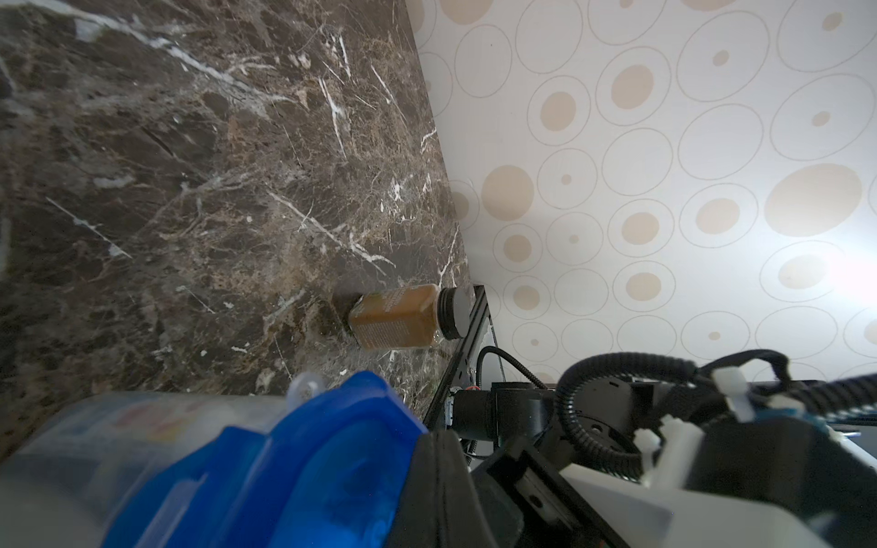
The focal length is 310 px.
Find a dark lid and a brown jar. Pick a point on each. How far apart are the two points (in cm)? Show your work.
Dark lid: pixel (455, 305), depth ~ 25.7 cm
Brown jar: pixel (421, 314), depth ~ 25.8 cm
Difference across the image ~ 2.9 cm
Depth difference = 25.8 - 25.7 = 0.1 cm
Distance = sqrt(difference across the image**2 + depth difference**2) = sqrt(2.9**2 + 0.1**2) = 2.9 cm
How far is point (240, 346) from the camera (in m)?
0.197
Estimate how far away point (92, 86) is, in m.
0.147
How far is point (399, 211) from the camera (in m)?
0.401
